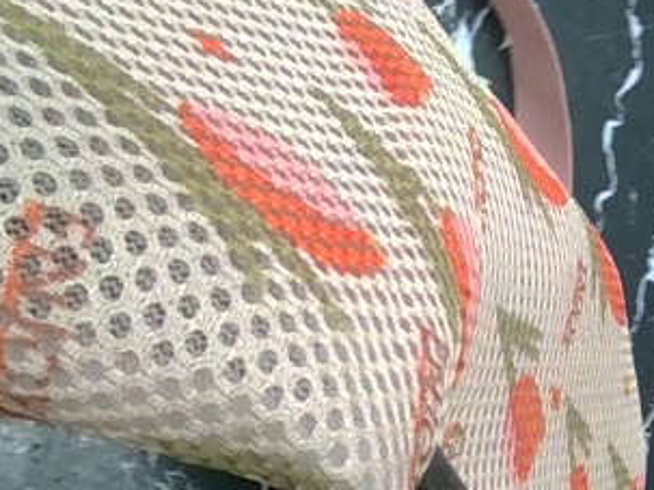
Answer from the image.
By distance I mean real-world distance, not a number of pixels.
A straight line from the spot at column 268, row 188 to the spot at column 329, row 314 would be 1.6cm long.
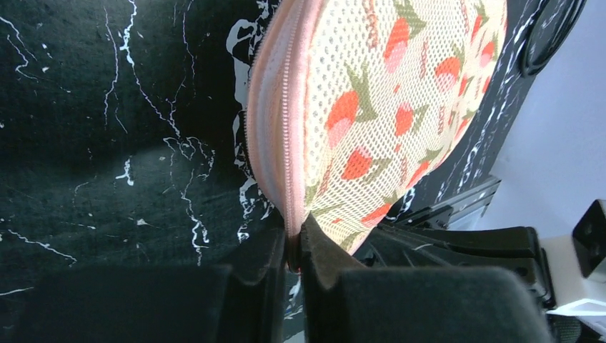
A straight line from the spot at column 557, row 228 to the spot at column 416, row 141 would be 56.9cm long.
